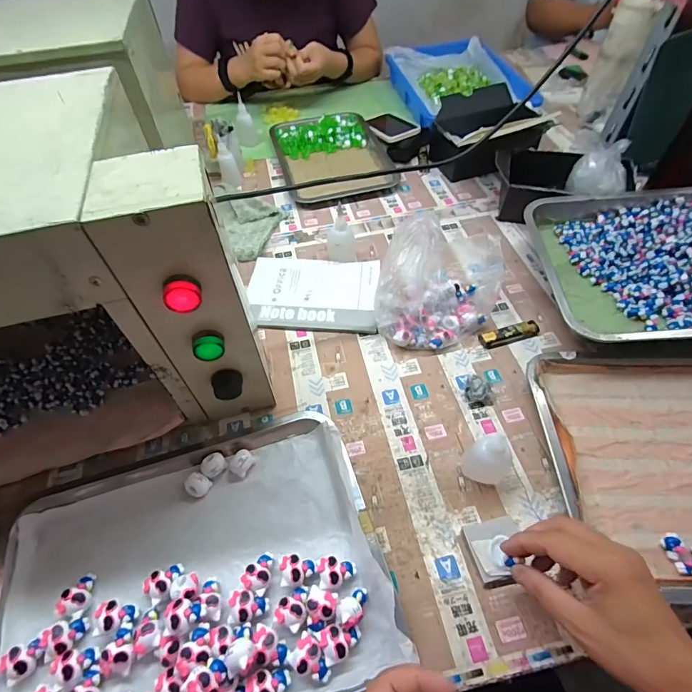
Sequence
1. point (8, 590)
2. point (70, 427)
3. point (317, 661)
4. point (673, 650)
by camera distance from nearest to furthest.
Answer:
point (673, 650), point (317, 661), point (8, 590), point (70, 427)

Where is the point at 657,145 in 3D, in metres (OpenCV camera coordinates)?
(0.473, -0.305, 0.619)

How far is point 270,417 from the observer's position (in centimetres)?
47.2

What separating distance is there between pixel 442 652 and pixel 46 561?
377mm

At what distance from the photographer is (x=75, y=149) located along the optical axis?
31.1 cm

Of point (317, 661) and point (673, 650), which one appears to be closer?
point (673, 650)

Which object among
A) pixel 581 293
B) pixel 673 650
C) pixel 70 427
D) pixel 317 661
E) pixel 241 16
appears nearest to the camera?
pixel 673 650

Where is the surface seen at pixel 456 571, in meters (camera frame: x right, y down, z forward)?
(0.102, 0.210, 0.372)

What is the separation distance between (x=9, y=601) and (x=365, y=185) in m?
0.749

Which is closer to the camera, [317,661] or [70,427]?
[317,661]

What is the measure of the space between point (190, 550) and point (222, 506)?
4.8cm

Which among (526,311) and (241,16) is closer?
(526,311)

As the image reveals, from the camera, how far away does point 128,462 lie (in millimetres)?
440

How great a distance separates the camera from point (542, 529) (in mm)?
321

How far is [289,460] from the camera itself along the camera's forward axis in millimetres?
435

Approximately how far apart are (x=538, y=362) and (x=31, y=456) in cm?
60.2

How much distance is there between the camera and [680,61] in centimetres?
55.2

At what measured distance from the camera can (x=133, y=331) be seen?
33.3cm

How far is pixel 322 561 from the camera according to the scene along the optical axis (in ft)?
1.188

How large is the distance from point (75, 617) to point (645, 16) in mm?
1078

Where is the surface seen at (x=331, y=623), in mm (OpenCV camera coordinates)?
(-13, 238, 338)

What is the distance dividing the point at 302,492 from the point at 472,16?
2.059 meters

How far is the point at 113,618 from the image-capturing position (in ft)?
1.098
